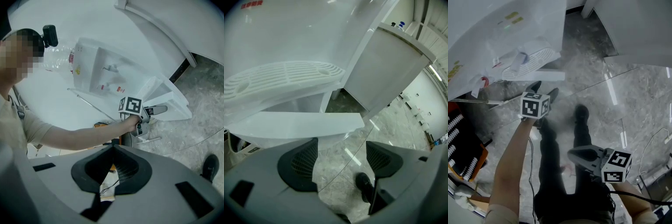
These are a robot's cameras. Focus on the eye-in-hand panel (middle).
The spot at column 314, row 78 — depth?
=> 8.1 cm
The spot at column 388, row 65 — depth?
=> 27.5 cm
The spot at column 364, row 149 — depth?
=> 51.1 cm
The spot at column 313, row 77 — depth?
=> 8.1 cm
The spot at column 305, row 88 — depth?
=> 7.9 cm
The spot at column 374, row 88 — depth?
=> 40.9 cm
